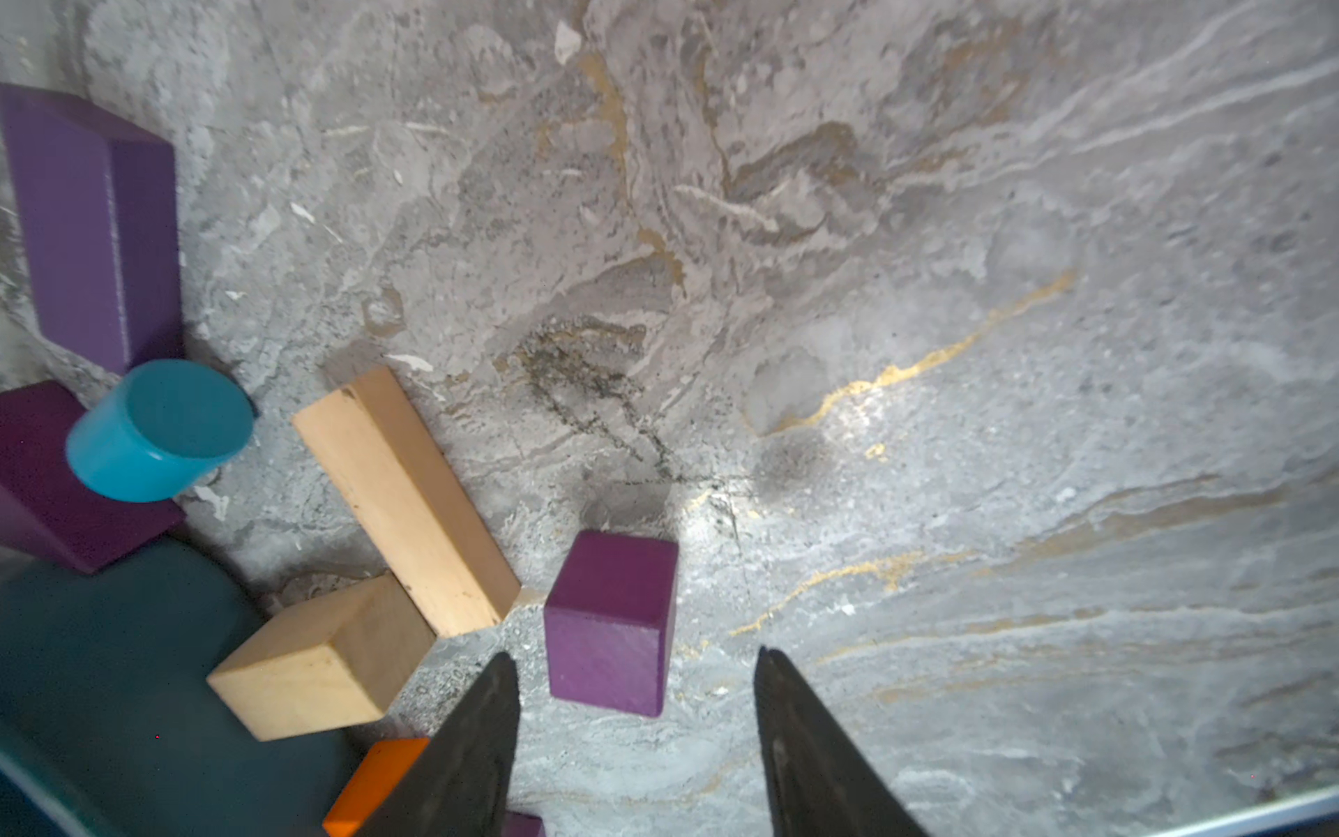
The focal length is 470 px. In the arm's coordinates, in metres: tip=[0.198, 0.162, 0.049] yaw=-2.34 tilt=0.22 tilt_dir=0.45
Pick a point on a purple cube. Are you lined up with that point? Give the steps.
Purple cube: pixel (611, 600)
Spot straight below the gripper: (658, 620)
Offset right in the image ≈ -0.012 m
Offset up in the image ≈ 0.001 m
Image right, in the arm's axes = (cos(yaw), sin(yaw)) = (cos(-2.34), sin(-2.34)) = (-0.696, -0.718)
Image up, in the arm's axes = (-sin(yaw), cos(yaw)) = (0.718, -0.696)
Move = offset right * image right + offset up * image up = -0.012 * (-0.696, -0.718) + 0.001 * (0.718, -0.696) = (0.009, 0.008) m
New position = tip + move = (0.198, 0.162) + (0.009, 0.008) = (0.207, 0.170) m
Distance to move = sqrt(0.009^2 + 0.008^2) = 0.012 m
Lined up (within 0.02 m)? 0.012 < 0.02, so yes
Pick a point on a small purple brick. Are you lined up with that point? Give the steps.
Small purple brick: pixel (104, 527)
Spot straight below the gripper: (658, 620)
Offset right in the image ≈ -0.183 m
Offset up in the image ≈ -0.008 m (as if seen from straight overhead; perspective puts the point's pixel above the landing spot)
Image right, in the arm's axes = (cos(yaw), sin(yaw)) = (cos(-2.34), sin(-2.34)) = (-0.696, -0.718)
Image up, in the arm's axes = (-sin(yaw), cos(yaw)) = (0.718, -0.696)
Move = offset right * image right + offset up * image up = -0.183 * (-0.696, -0.718) + (-0.008) * (0.718, -0.696) = (0.122, 0.137) m
New position = tip + move = (0.198, 0.162) + (0.122, 0.137) = (0.320, 0.299) m
Distance to move = sqrt(0.122^2 + 0.137^2) = 0.183 m
Lined up (within 0.02 m)? 0.183 >= 0.02, so no
